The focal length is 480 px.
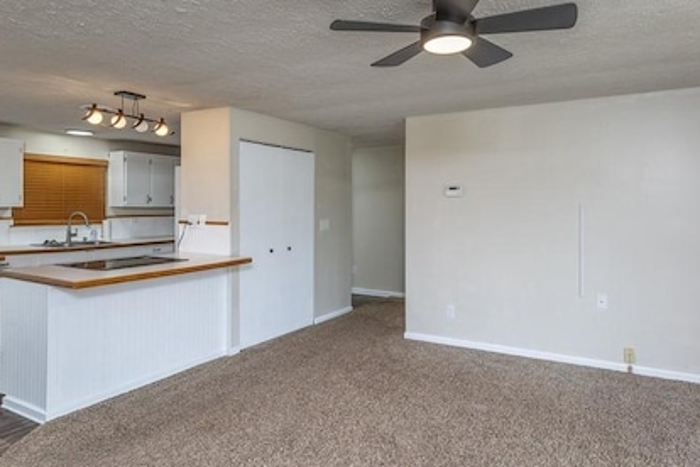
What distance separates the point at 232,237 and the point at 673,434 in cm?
357

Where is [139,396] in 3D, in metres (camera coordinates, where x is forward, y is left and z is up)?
(3.47, 1.48, -1.14)

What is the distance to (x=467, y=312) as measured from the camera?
465 centimetres

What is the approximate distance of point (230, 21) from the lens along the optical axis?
231 centimetres

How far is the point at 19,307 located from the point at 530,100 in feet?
13.7

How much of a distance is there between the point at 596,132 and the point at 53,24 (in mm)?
3902

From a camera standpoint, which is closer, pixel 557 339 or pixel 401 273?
pixel 557 339

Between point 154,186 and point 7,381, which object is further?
point 154,186

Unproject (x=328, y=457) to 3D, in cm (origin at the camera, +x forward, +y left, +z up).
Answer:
(263, 11, -119)

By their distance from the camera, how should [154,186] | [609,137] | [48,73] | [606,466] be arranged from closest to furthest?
[606,466]
[48,73]
[609,137]
[154,186]

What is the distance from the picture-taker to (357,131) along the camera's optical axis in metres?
5.68

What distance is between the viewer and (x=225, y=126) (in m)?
4.34

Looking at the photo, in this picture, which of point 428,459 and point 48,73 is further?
point 48,73

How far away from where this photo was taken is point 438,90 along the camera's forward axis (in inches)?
146

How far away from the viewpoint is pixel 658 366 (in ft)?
12.6

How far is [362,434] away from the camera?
2.89m

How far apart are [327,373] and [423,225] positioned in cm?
177

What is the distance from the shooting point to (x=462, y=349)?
4.59 m

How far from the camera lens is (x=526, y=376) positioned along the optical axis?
385 centimetres

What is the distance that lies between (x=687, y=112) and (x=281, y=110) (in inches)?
132

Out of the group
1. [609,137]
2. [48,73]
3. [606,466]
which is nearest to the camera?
[606,466]

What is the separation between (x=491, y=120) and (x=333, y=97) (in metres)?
1.55

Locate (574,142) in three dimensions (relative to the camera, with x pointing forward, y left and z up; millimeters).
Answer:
(4081, -1931, 784)
